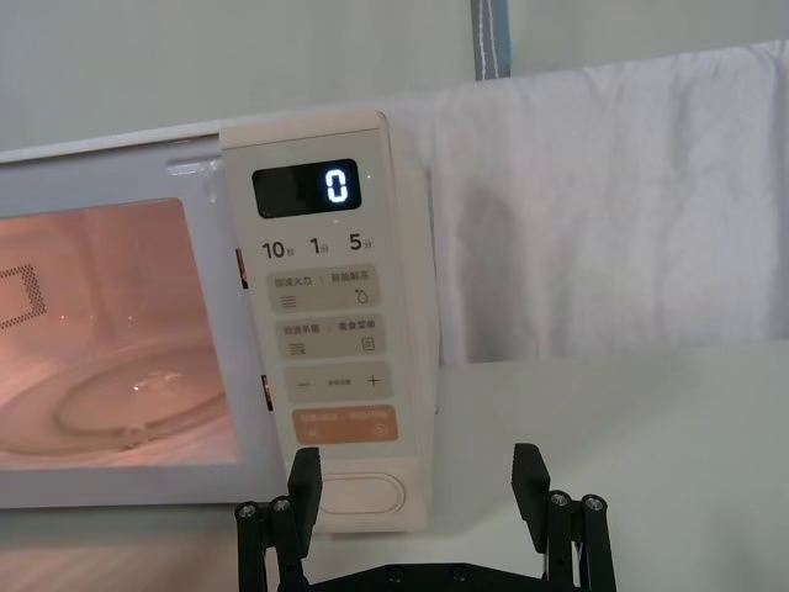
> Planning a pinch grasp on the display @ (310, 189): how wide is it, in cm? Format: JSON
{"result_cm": 2.3}
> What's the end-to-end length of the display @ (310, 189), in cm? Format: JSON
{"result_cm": 5.2}
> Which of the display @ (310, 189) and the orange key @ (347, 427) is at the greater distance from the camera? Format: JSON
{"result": "orange key"}
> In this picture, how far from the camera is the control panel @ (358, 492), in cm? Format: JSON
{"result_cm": 28.4}
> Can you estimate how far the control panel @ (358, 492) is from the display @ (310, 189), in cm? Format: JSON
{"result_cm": 17.5}
